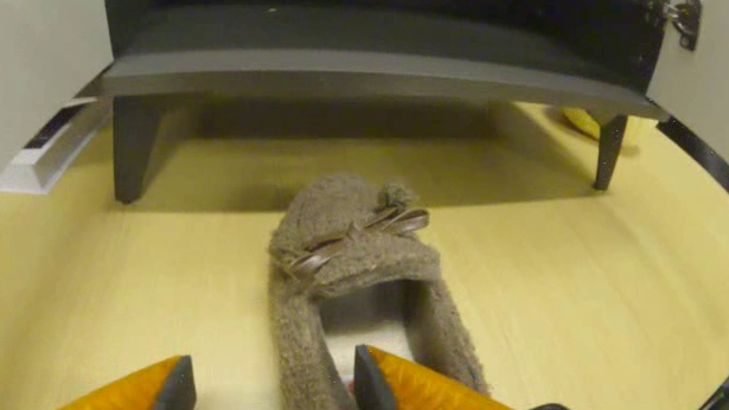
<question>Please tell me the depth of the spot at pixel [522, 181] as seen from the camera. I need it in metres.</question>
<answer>~0.371 m</answer>
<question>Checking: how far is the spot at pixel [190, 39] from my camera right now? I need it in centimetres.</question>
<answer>~23.7 cm</answer>
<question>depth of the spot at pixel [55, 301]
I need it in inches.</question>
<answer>~7.5 in</answer>
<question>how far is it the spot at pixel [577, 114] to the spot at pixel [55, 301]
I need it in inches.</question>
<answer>~23.1 in</answer>
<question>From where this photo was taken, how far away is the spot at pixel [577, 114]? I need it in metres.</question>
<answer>~0.428 m</answer>
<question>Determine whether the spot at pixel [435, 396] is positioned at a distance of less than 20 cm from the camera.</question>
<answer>Yes</answer>
